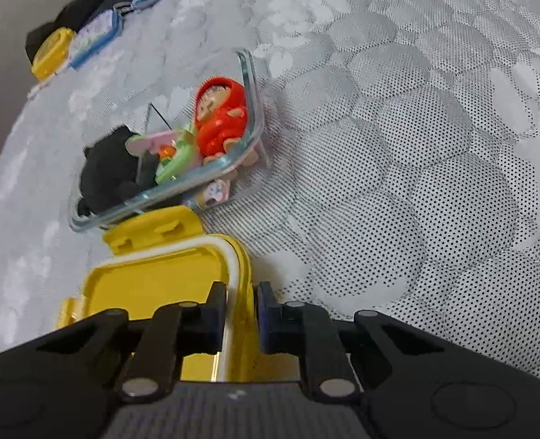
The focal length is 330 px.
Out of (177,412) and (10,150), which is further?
(10,150)

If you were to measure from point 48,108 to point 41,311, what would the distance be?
506 mm

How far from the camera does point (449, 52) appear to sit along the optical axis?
0.771 ft

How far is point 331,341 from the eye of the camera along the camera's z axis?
7.8cm

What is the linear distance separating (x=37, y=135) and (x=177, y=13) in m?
0.365

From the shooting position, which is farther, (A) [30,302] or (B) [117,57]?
(B) [117,57]

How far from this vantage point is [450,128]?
207 millimetres

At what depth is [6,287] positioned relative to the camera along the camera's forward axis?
0.345m

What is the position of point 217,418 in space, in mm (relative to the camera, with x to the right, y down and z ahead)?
(-8, 35, 51)

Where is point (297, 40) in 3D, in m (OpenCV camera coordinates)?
(0.032, -0.188, 0.320)

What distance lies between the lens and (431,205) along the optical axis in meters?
0.191

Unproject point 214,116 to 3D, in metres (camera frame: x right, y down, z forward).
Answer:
(-0.040, -0.076, 0.238)

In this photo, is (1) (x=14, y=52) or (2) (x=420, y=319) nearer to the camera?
(2) (x=420, y=319)

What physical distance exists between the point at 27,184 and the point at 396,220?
540mm

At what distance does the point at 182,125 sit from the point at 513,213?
1.000 ft

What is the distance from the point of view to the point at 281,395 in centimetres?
5.8

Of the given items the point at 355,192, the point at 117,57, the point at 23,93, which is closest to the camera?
the point at 355,192

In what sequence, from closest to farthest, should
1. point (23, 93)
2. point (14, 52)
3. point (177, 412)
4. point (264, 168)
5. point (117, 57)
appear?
point (177, 412), point (264, 168), point (117, 57), point (14, 52), point (23, 93)

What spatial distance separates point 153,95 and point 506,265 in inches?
16.08

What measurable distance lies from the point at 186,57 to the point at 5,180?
1.516 ft

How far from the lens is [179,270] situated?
0.585ft

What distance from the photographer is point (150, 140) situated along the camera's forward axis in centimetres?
25.3

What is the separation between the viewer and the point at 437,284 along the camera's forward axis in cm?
17.0
